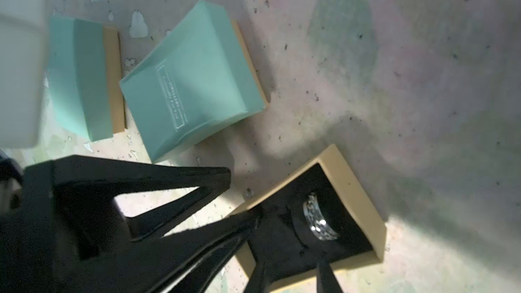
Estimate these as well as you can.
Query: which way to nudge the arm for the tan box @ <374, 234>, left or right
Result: right
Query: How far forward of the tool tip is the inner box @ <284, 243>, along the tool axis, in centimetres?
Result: ~2.5 cm
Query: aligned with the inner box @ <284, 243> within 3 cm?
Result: yes
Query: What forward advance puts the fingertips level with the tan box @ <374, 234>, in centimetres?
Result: ~1.1 cm
